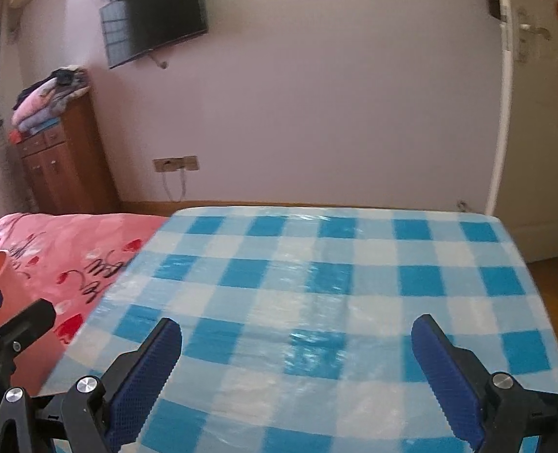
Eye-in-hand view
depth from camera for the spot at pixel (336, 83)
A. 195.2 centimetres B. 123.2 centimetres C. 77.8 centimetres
B
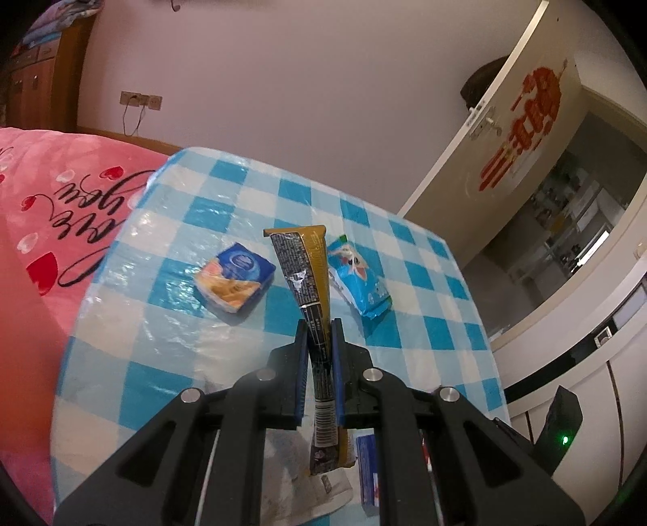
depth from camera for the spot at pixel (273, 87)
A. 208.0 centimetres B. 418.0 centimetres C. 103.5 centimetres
C
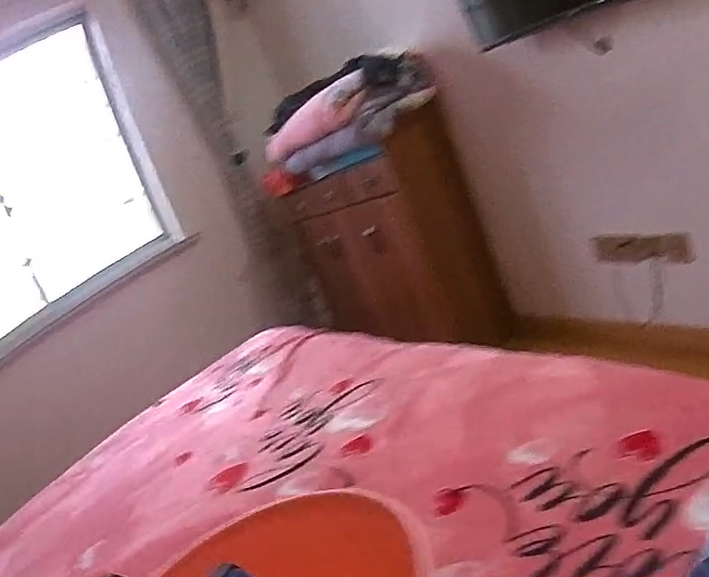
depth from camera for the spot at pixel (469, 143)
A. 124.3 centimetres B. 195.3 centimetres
B
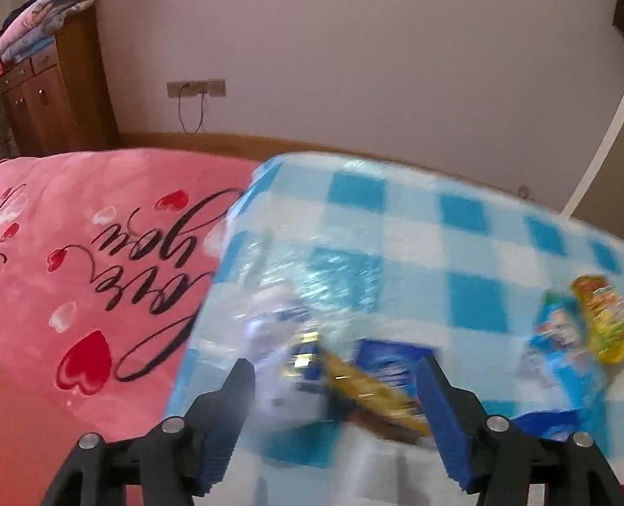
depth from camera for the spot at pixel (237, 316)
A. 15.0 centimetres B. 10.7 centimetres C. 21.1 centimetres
C
